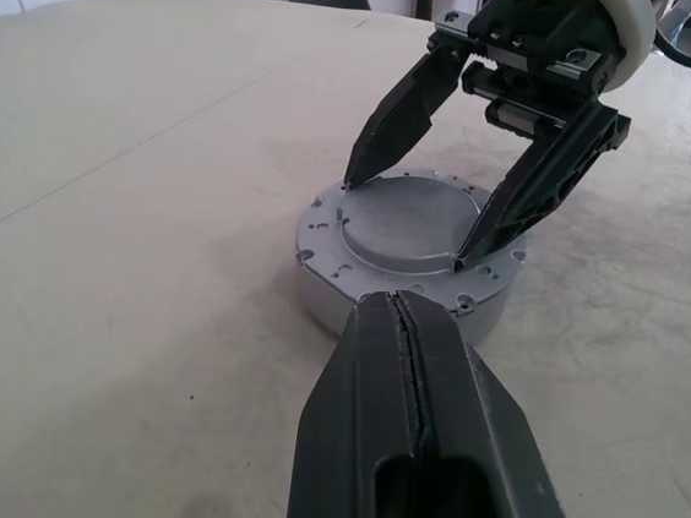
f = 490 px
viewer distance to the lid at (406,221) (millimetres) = 204
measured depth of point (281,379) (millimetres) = 182
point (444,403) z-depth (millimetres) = 61
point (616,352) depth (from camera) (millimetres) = 195
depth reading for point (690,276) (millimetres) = 235
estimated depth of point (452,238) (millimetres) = 194
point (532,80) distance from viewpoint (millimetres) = 191
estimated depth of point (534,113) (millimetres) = 191
